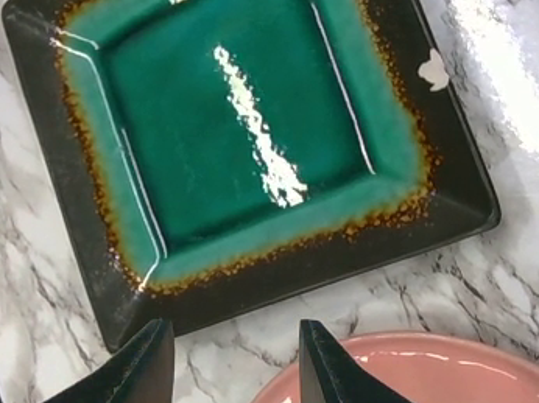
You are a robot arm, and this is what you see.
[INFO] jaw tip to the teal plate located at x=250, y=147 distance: 16.8cm
